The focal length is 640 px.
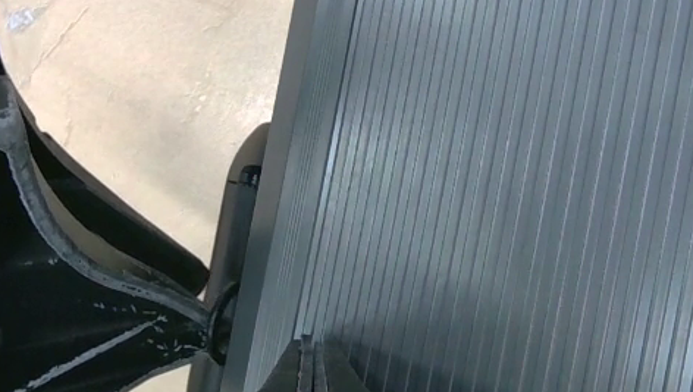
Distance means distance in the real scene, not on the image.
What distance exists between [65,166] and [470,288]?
11.5cm

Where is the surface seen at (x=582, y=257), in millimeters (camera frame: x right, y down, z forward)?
(49, 13, 135)

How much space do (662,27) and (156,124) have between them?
0.223 m

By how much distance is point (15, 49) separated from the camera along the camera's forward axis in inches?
12.86

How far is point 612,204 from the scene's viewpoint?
134 mm

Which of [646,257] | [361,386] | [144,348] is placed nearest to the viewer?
[361,386]

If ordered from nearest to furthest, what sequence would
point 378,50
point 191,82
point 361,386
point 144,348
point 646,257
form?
point 361,386
point 646,257
point 378,50
point 144,348
point 191,82

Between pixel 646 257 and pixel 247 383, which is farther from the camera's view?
pixel 247 383

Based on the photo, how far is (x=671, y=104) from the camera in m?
0.132

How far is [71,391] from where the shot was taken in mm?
168

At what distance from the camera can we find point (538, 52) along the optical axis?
14.1cm

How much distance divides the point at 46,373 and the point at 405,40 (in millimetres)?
123

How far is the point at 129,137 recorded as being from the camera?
0.298 m

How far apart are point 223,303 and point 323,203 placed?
0.069 meters

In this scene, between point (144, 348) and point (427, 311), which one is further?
point (144, 348)

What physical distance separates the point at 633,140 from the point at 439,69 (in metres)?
0.044

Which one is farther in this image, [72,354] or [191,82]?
[191,82]

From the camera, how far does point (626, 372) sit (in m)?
0.131

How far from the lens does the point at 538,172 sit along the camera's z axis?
140 mm

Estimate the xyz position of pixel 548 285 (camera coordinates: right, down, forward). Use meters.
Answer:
(0.043, 0.019, 0.137)

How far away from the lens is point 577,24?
139 millimetres

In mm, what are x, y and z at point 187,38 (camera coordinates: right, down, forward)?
(-74, -73, 291)
